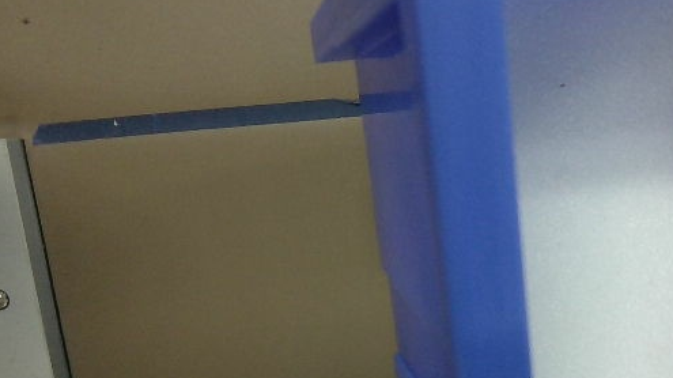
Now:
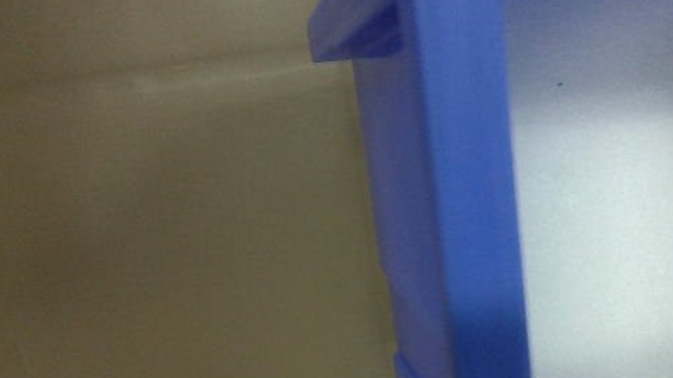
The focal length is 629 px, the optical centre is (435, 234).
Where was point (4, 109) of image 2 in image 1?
out of view
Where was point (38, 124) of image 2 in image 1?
out of view
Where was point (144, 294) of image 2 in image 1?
out of view
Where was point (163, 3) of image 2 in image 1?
out of view
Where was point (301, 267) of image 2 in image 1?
out of view
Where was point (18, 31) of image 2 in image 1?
out of view
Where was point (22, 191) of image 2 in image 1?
out of view
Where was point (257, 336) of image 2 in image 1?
out of view
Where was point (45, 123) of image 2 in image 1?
out of view
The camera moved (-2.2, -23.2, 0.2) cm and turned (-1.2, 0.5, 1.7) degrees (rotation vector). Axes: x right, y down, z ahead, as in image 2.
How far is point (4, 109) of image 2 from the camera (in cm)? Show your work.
In image 1: out of view, so can't triangulate
Estimated depth ≈ 27.0 cm
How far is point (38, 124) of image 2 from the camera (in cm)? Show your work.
In image 1: out of view, so can't triangulate
Estimated depth ≈ 27.2 cm
